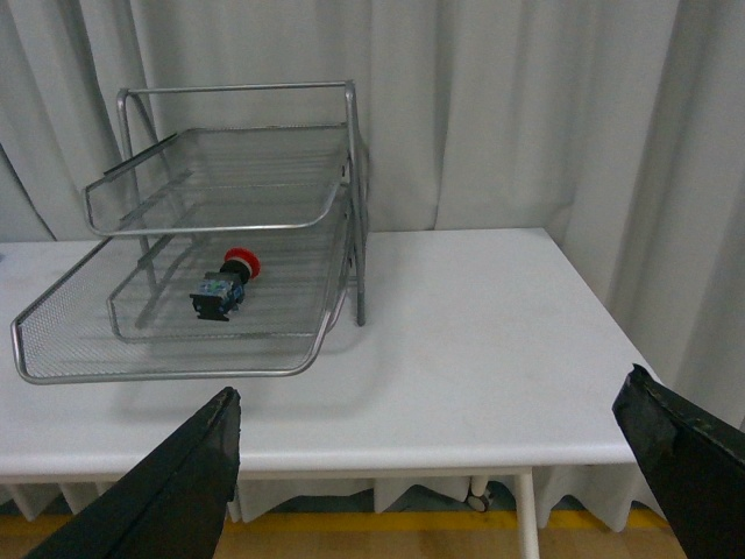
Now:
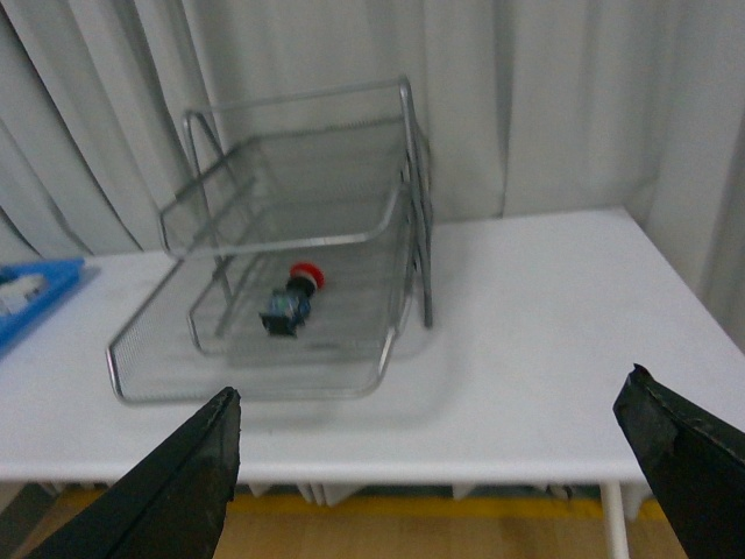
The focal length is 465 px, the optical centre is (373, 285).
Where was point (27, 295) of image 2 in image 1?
out of view
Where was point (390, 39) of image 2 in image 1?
[337, 46]
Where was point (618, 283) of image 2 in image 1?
[538, 292]
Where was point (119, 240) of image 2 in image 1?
[30, 227]
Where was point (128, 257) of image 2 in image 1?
[39, 246]
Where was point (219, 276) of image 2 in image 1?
[145, 265]
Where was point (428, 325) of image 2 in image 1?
[361, 323]
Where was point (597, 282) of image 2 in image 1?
[519, 290]
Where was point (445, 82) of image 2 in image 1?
[387, 93]
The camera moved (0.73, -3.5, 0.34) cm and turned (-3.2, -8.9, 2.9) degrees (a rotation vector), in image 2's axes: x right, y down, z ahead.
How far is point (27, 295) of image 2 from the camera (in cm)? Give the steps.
Match in image 1: out of view, so can't triangulate
Depth by eye ~ 74.7 cm
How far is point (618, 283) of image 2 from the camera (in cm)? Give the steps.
Match in image 1: (538, 292)
Lens distortion: small
With the camera's turn undone = (538, 292) rotated by (3.2, 8.9, -2.9) degrees = (625, 255)
Shift in y = 255 - 283 = -28 px
Pixels from centre = 255 - 285 = -30 px
Depth = (focal length * move down - pixels from centre * move ahead) / shift = (465 * (-3.5) - (-30) * 0.34) / (-28) = (-1627.5 - (-10.2)) / (-28) = -1617.3 / (-28) = 57.8 cm
